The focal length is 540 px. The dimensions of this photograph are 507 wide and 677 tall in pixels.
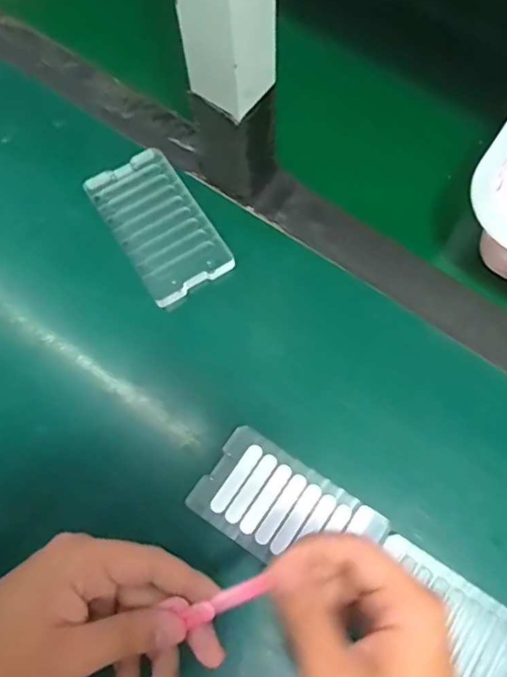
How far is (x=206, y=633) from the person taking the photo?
275mm

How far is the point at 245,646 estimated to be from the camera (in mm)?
335

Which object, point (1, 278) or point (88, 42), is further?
point (88, 42)

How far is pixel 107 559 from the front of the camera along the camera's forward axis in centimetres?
26.9

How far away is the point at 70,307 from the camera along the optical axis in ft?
1.433

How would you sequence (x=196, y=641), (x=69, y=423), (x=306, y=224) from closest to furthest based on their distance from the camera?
(x=196, y=641) → (x=69, y=423) → (x=306, y=224)

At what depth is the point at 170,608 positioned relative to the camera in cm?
27.5

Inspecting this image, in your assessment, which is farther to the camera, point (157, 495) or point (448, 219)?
point (448, 219)

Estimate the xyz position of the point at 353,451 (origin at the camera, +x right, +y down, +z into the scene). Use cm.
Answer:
(7.4, 8.4, 39.0)

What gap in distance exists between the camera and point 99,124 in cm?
48.6

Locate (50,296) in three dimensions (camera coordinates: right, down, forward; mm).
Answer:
(-157, -31, 438)

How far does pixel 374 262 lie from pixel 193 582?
27.8cm

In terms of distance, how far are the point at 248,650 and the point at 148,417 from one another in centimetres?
16.8

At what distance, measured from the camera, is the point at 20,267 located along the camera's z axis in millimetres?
446

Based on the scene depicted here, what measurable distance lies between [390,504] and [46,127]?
1.380 feet

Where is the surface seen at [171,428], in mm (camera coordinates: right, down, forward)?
(-58, 64, 385)

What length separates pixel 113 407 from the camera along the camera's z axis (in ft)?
1.285

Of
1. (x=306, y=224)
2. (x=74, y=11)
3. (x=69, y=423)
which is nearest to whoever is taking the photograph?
(x=69, y=423)

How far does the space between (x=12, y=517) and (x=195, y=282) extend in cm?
20.7

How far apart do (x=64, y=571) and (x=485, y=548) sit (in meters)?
0.265

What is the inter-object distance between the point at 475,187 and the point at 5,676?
390mm

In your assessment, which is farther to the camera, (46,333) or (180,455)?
(46,333)

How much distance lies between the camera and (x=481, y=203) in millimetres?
365
